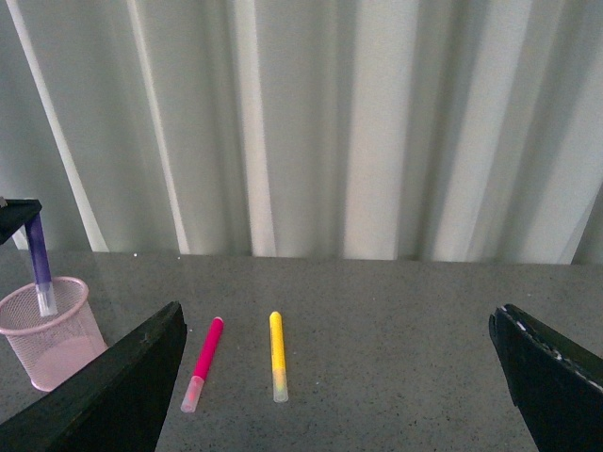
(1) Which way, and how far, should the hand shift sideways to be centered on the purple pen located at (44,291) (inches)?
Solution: Left 11.7in.
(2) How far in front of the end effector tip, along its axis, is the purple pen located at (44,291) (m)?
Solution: 0.251m.
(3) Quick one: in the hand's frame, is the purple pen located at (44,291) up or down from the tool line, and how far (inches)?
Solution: Down 7.8in.
